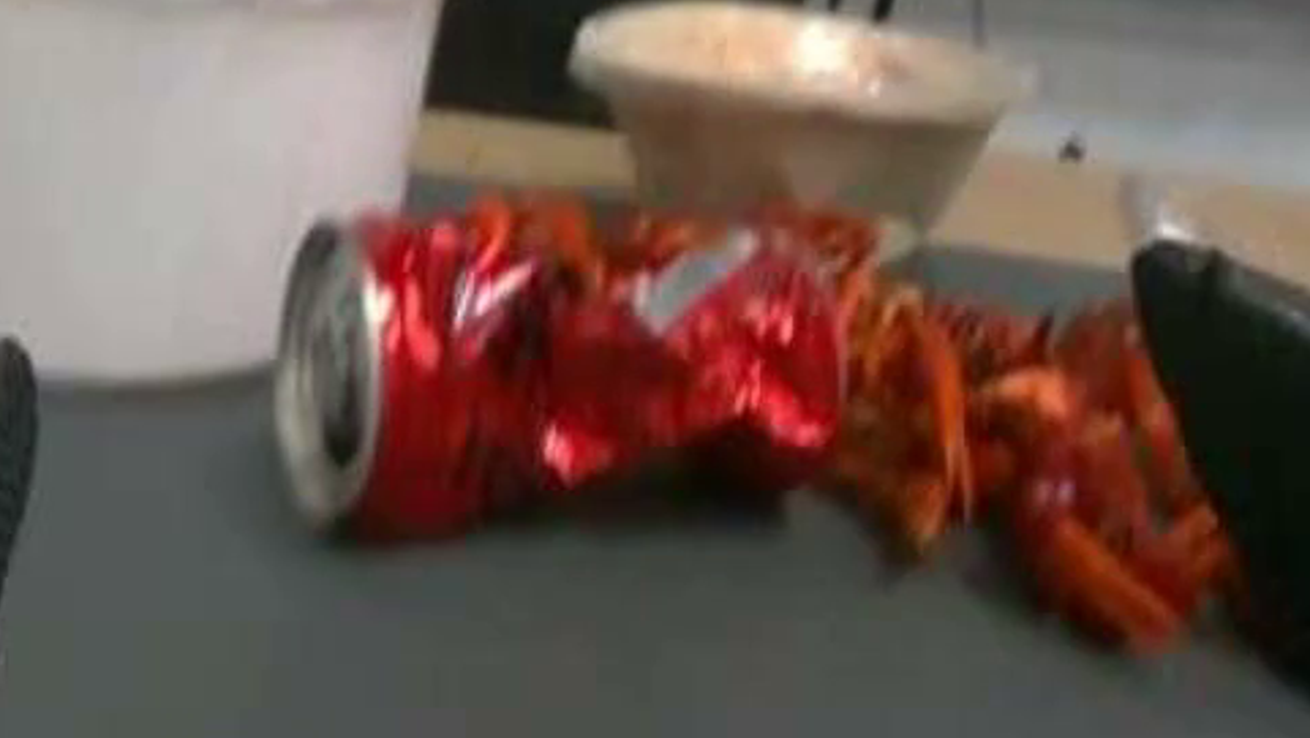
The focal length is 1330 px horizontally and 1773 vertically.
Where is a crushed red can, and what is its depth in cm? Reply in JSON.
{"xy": [469, 374], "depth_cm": 28.9}
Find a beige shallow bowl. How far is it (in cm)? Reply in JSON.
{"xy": [742, 102], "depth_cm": 43.8}
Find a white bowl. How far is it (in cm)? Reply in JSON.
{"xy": [72, 88], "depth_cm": 31.4}
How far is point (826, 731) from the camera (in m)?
0.253
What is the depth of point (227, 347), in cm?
35.7
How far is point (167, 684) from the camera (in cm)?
24.0
